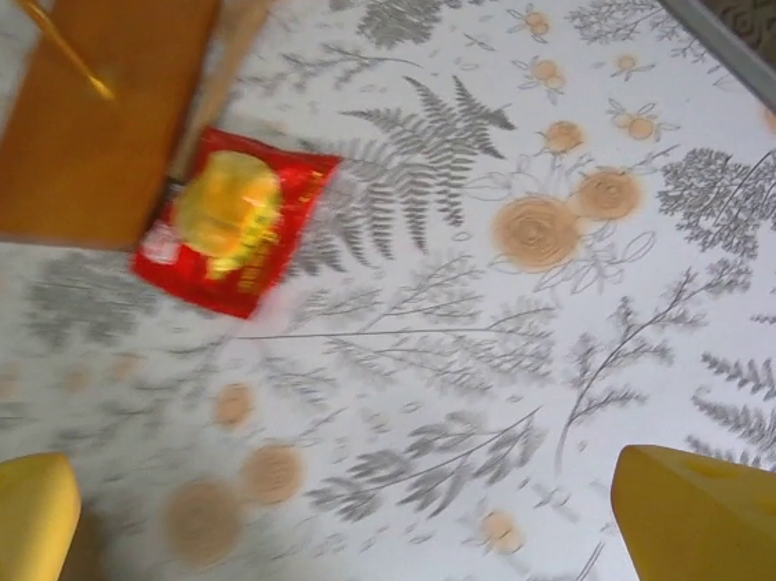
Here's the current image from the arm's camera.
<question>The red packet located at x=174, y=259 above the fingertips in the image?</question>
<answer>yes</answer>
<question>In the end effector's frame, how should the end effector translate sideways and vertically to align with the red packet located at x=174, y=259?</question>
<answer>8.7 centimeters left; 4.2 centimeters down</answer>
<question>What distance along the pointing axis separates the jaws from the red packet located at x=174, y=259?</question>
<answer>~19.3 centimeters</answer>
